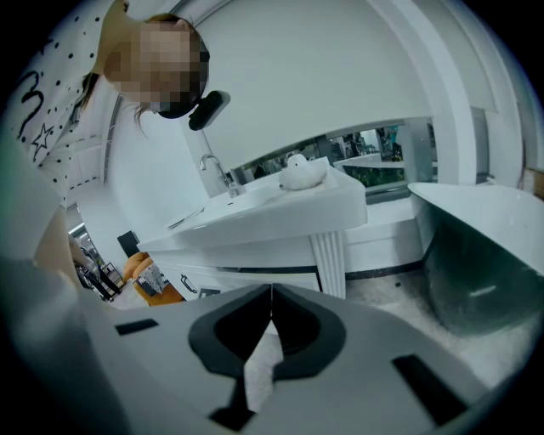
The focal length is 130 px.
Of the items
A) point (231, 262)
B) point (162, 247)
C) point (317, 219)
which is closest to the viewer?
point (317, 219)

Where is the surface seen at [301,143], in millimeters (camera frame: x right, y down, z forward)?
(171, -459, 707)

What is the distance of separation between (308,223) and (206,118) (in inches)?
9.00

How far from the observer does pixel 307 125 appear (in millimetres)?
619

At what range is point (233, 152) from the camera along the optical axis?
0.819m

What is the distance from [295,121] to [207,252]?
78.2 cm

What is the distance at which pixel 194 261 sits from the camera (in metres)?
0.368

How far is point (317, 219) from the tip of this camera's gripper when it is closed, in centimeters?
8.7

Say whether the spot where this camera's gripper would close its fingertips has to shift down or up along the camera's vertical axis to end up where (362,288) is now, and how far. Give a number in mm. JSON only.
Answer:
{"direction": "down", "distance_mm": 446}

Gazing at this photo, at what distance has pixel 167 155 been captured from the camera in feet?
2.566

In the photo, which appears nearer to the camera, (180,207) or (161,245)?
(161,245)

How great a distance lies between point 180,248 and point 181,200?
0.865 metres

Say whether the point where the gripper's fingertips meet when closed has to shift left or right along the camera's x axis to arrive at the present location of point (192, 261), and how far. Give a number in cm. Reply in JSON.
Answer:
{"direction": "left", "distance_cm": 26.1}

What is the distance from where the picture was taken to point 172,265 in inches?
18.48

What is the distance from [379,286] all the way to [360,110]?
1108 mm

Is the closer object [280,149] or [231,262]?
[231,262]

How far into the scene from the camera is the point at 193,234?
9.55 inches

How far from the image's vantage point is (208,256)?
1.049ft

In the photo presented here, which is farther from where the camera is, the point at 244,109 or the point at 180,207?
the point at 180,207

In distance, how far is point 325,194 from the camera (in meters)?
0.133

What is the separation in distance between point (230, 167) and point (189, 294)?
87.5 cm

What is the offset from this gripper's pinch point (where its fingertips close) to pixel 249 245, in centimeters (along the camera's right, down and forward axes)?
(-4.1, 0.4, 14.7)

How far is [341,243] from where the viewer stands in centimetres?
19.4

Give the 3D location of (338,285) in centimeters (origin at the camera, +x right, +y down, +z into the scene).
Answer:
(13.8, 14.2, 23.5)

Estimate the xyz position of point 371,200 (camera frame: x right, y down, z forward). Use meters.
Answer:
(0.711, -0.125, 0.794)

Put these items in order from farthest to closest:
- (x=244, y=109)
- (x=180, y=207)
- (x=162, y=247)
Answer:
1. (x=180, y=207)
2. (x=244, y=109)
3. (x=162, y=247)

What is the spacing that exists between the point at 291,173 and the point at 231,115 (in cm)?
74.0
